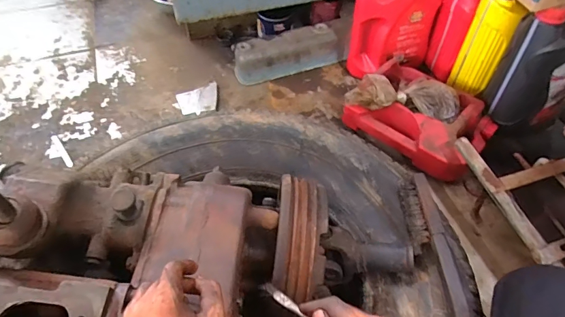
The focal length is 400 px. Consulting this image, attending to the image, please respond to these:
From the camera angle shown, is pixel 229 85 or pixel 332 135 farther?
pixel 229 85

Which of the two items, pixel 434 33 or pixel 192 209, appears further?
pixel 434 33

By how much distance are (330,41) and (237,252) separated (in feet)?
2.347

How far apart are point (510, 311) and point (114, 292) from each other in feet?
1.392

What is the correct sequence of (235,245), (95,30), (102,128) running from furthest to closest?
(95,30), (102,128), (235,245)

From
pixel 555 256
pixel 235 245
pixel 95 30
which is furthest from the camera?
pixel 95 30

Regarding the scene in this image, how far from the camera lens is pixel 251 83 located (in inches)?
41.17

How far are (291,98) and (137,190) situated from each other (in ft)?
1.895

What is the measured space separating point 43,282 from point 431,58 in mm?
976

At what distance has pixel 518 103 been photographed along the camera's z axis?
840 mm

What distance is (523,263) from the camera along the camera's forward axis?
0.710 m

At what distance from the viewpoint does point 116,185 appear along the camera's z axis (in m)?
0.527

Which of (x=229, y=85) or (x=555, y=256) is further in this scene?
(x=229, y=85)

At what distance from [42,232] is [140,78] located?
0.698 metres

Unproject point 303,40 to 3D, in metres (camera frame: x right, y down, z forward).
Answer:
(0.055, -0.300, 1.023)

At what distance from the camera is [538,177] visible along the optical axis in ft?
2.347

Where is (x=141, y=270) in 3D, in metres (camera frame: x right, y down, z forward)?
(-0.158, 0.126, 0.452)

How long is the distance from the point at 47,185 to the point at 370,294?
0.445 meters

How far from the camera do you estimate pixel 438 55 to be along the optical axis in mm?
1027

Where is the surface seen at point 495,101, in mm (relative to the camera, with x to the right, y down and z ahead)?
(456, -123, 859)

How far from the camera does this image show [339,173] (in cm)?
68.8

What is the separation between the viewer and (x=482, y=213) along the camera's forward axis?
773mm

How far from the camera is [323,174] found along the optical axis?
69.6cm
